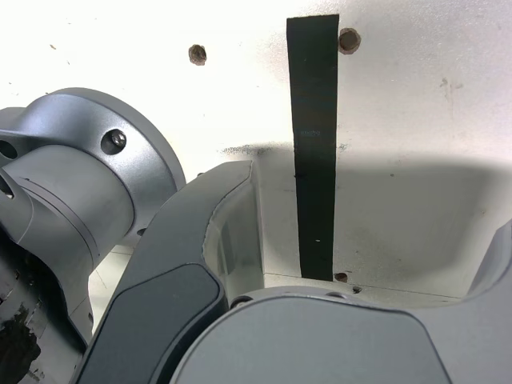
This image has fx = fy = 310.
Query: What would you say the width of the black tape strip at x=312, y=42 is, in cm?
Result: 1.9 cm
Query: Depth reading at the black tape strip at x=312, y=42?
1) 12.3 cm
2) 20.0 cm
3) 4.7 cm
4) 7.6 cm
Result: 1
